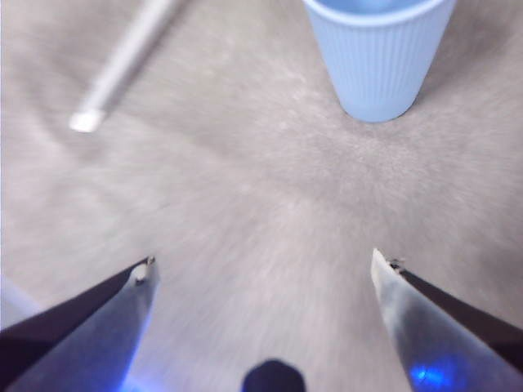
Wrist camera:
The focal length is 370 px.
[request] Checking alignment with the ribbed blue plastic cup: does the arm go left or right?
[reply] right
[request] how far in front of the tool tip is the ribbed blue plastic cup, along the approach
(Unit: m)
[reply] 0.08
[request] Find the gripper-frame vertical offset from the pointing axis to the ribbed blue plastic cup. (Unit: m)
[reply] 0.08 up
